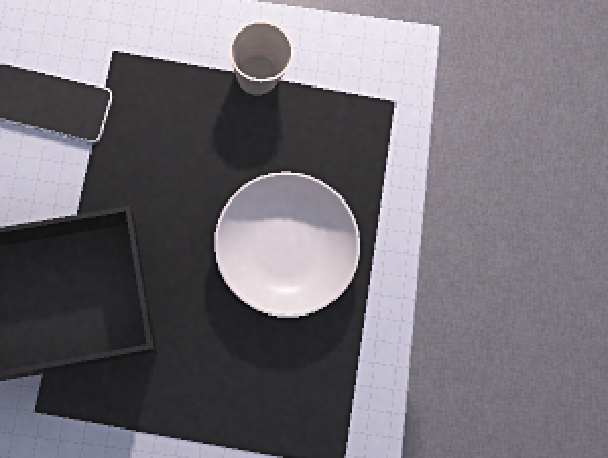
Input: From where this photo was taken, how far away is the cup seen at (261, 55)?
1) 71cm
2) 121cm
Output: 2) 121cm
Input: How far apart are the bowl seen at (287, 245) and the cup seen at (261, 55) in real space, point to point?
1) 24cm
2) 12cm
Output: 1) 24cm
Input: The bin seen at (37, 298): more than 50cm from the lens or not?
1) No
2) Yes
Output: 2) Yes
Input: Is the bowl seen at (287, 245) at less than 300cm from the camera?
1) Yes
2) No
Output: 1) Yes
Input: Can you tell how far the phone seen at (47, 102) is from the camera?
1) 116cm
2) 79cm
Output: 1) 116cm
